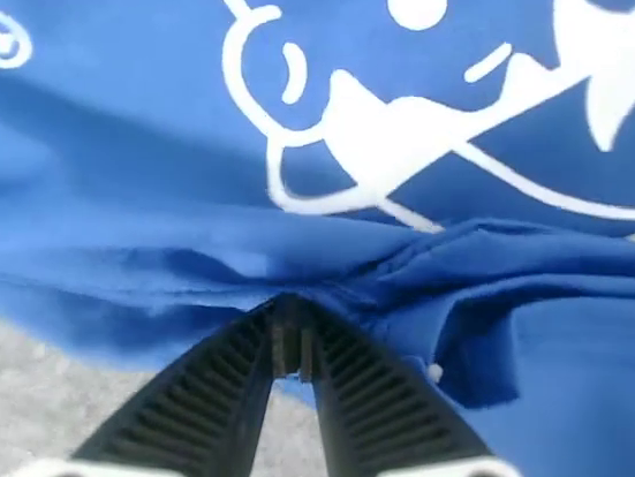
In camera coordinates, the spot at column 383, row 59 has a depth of 0.11 m.
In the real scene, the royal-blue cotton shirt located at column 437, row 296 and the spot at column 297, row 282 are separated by 0.03 m, point to point.
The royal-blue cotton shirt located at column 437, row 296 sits 0.12 m from the camera.
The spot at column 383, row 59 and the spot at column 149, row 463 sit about 0.09 m from each other.
